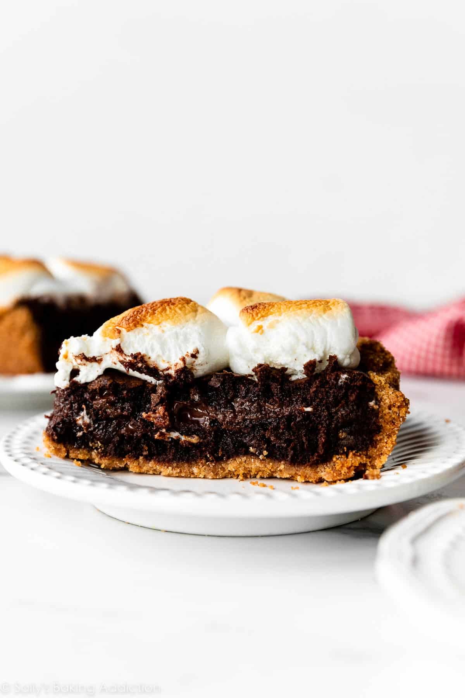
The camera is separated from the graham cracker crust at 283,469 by 15 inches.
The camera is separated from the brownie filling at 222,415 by 15 inches.
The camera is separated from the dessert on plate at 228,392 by 15 inches.
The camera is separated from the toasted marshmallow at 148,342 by 15 inches.
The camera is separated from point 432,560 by 11 inches.
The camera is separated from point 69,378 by 15 inches.
